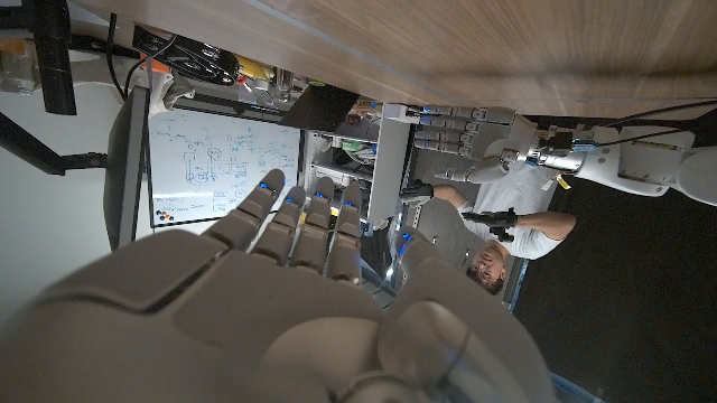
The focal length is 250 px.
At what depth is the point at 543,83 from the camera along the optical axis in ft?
1.44

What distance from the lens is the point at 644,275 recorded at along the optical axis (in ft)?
4.69

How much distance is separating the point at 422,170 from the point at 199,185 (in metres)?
1.83

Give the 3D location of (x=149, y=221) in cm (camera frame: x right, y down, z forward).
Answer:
(-146.2, 9.0, 177.8)

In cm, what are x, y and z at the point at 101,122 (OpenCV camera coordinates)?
(-163.8, -51.0, 161.2)

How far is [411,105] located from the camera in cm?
85.8

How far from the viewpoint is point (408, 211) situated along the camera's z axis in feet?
7.90

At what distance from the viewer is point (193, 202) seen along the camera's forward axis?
6.097 ft

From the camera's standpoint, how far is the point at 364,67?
1.607 feet

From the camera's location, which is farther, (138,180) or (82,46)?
(82,46)

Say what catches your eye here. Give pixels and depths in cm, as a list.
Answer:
- table (493, 56): 35.1 cm

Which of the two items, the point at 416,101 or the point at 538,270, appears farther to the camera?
the point at 538,270

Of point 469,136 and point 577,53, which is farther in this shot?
point 469,136

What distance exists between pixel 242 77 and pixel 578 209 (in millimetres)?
2008

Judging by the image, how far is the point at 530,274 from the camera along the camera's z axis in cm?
176.9

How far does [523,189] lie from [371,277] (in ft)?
5.87

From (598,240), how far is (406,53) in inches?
74.43

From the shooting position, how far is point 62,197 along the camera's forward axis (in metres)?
1.57
